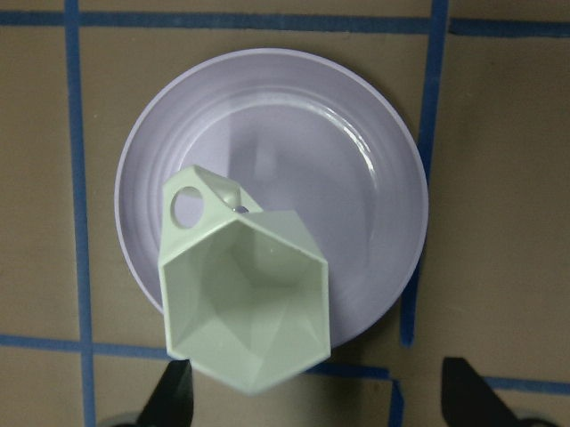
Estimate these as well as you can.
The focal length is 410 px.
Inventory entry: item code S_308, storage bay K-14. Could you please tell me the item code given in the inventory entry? The item code is S_308.
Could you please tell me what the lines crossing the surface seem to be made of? They seem to be made of strips of tape.
Roughly how far is the surface at x=501, y=81 from the plate @ x=356, y=170 in the actual scene? Tell me briefly. Approximately 0.106 m.
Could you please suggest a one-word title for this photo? Tableware
Is the camera more than 0.14 m away from the surface at x=63, y=22? (Y/N) Y
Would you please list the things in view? There is a pale faceted cup, a round pale plate, a tan surface with blue lines, and dark gripper fingers at the bottom edge.
